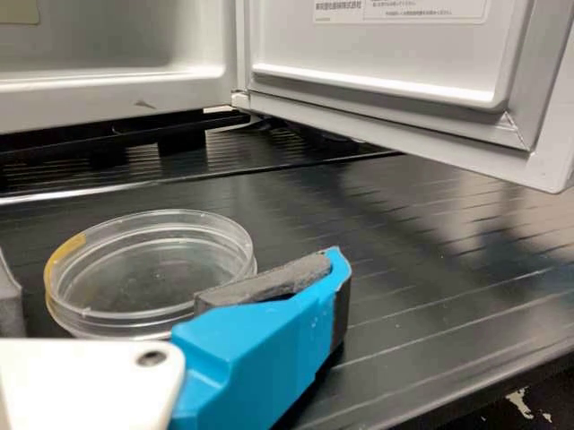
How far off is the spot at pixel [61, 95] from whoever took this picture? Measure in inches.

13.2

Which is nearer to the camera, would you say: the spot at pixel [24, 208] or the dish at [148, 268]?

dish at [148, 268]

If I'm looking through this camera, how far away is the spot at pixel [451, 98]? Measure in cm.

24.9

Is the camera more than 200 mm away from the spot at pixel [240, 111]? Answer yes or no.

yes

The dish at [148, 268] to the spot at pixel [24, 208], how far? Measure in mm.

139

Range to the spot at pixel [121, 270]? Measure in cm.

20.9

